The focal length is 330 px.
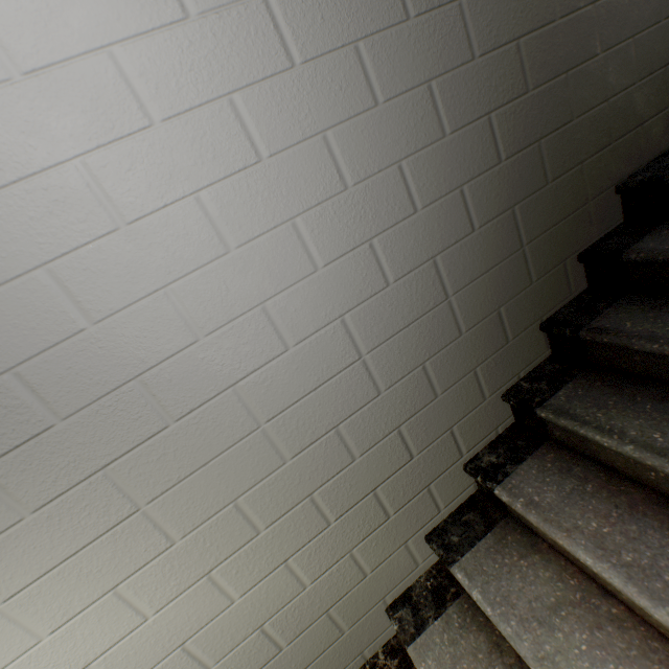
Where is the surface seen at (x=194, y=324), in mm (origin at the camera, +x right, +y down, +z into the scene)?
(-387, -28, 927)

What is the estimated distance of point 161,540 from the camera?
39.7 inches

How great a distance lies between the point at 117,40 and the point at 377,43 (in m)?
0.67

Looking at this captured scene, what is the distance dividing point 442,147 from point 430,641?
5.88 ft

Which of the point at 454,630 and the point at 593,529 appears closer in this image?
the point at 593,529

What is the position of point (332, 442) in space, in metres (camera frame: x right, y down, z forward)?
(-0.01, 0.38, 1.17)

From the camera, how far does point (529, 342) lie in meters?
1.45

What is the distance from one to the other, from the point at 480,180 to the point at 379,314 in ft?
1.98

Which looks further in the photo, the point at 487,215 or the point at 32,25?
the point at 487,215

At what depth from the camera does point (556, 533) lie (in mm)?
1074

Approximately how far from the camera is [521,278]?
1361mm

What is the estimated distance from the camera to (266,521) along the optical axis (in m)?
1.13

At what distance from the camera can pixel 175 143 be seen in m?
0.83

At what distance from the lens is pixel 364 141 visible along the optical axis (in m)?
1.01

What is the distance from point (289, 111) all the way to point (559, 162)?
1.09 meters

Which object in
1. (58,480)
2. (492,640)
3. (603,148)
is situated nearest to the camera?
(58,480)

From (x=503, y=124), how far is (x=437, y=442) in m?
1.21

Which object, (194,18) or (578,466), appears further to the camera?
(578,466)

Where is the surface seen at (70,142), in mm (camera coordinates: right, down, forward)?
(-595, -432, 754)

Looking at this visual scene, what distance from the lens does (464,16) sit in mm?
1051

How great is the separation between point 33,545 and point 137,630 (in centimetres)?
43

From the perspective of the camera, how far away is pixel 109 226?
2.66 feet

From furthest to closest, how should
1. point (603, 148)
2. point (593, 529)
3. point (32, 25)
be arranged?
point (603, 148)
point (593, 529)
point (32, 25)
